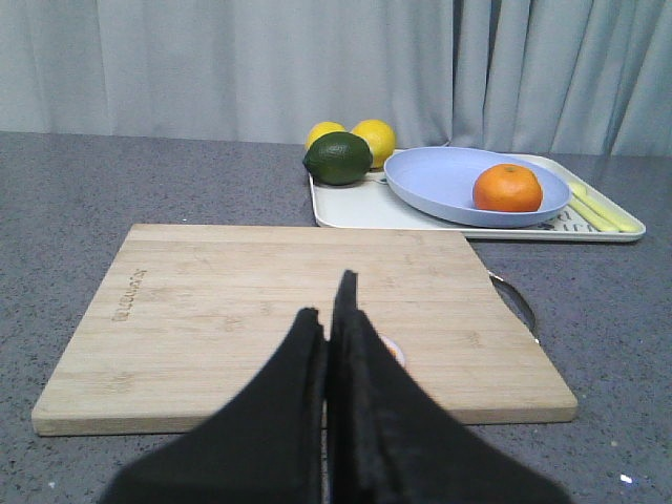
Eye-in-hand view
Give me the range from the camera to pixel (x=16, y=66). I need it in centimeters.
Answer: Roughly 72.9 centimeters
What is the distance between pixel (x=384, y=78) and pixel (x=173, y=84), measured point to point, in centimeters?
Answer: Roughly 31.5 centimeters
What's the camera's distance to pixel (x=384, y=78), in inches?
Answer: Roughly 31.1 inches
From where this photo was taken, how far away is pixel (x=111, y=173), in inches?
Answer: Roughly 25.8 inches
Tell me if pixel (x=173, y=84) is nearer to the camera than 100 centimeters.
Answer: Yes
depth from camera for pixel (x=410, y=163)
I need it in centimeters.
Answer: Roughly 72.7 centimeters
